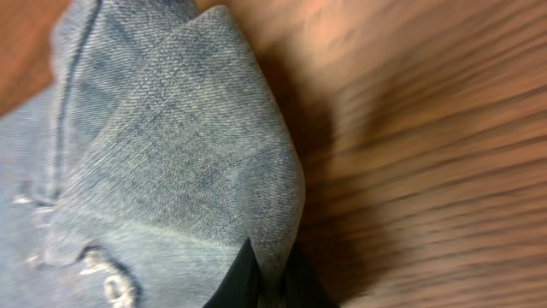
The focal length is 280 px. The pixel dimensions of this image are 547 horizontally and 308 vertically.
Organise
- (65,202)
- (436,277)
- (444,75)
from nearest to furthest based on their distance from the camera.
(444,75)
(436,277)
(65,202)

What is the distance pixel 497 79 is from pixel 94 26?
17.5cm

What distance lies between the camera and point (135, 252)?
15.2cm

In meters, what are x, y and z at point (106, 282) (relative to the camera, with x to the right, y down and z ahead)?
(-0.101, 0.079, 0.168)

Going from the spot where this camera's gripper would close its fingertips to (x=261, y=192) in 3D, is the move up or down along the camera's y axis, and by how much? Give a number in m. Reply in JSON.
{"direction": "up", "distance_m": 0.020}

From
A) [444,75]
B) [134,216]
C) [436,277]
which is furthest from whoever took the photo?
[134,216]

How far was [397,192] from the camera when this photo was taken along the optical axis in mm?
119

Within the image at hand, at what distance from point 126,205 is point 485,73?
17.3 centimetres

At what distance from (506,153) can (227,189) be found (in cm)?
11.2

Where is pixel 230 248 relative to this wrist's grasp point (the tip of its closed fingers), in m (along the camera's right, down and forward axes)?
(-0.017, 0.007, 0.025)

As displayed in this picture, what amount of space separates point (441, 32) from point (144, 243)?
166 mm

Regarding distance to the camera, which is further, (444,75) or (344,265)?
(344,265)

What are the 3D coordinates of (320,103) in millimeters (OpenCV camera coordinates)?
(21, -21, 118)

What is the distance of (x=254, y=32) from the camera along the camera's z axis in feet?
0.388

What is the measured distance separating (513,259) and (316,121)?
99mm

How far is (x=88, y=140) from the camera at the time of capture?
0.155 metres

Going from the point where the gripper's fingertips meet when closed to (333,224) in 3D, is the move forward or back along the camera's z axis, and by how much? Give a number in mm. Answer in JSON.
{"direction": "forward", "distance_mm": 37}

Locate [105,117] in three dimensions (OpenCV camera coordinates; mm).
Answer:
(-91, -19, 151)

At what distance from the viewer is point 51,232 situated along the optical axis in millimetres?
184

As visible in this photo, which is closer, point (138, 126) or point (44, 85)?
point (138, 126)

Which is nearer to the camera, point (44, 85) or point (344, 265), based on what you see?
point (344, 265)

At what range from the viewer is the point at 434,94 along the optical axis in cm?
10.5

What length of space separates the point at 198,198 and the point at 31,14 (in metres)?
0.136

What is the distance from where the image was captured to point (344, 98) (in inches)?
4.54

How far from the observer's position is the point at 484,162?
107mm

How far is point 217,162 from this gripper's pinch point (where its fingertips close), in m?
0.050

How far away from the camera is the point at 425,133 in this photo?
0.110 metres
